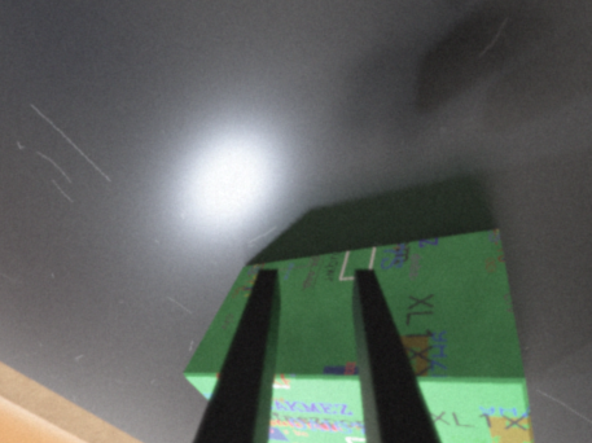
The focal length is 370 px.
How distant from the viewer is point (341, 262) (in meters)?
0.12

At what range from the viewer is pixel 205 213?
135mm

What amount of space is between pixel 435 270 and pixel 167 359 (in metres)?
0.18

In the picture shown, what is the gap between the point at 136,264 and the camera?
16.8 cm

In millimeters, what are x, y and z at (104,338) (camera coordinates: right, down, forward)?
(-118, 73, 228)

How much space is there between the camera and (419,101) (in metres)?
0.09

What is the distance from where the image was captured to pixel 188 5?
9.4 centimetres

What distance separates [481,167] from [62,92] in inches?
4.97

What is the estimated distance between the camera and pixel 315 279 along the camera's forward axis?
0.395 ft

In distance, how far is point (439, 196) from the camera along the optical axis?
104 millimetres

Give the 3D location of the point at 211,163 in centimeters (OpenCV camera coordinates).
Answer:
(-2.7, -1.8, 12.1)

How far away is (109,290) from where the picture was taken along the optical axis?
190 millimetres
